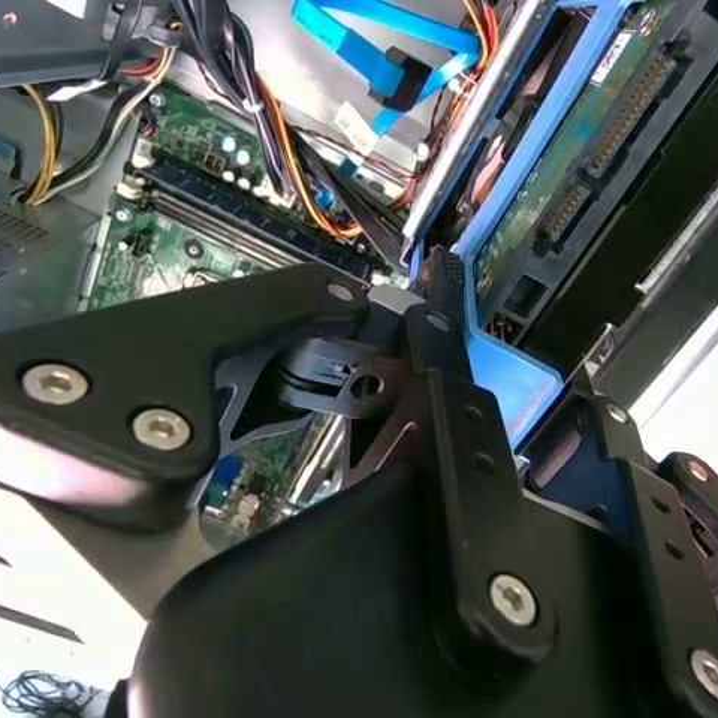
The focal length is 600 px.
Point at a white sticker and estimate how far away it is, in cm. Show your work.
Position in the image: (358, 130)
Edge pixels: (340, 109), (372, 149)
Size in pixels = sqrt((372 - 340)**2 + (149 - 109)**2) = 51 px
Actual size ~ 2.5 cm
Depth = focal length * actual size / size in pixels = 600 * 2.5 / 51 = 29.4 cm
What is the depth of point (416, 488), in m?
0.083
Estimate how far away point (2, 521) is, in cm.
6.4
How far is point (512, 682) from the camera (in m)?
0.063
